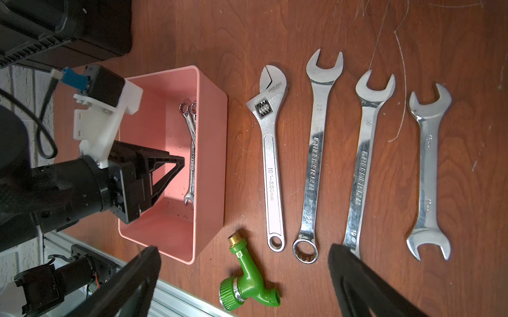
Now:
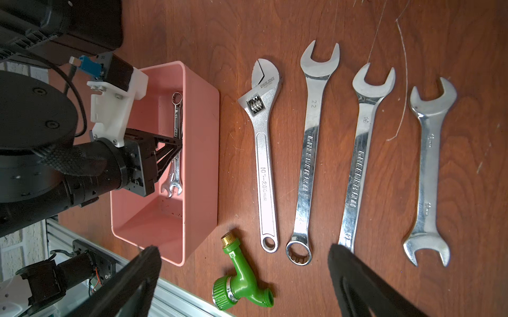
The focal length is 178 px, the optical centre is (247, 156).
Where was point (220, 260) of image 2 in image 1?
[226, 261]
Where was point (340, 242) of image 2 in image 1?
[345, 239]
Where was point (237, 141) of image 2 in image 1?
[244, 143]
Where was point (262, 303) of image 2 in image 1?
[269, 302]
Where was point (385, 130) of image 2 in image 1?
[386, 131]
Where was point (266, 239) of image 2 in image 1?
[272, 239]
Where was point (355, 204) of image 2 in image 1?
[360, 202]
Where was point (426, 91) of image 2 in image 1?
[424, 95]
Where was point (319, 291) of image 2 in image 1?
[326, 289]
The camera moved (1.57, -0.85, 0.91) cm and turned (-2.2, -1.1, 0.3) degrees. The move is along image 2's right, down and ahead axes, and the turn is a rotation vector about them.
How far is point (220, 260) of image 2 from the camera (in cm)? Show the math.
In image 1: (226, 261)
Lens distortion: small, but non-square pixels can throw off triangulation
Depth ≈ 29.6 cm
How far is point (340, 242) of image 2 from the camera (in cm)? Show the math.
In image 1: (345, 239)
Lens distortion: small, but non-square pixels can throw off triangulation
Depth ≈ 20.8 cm
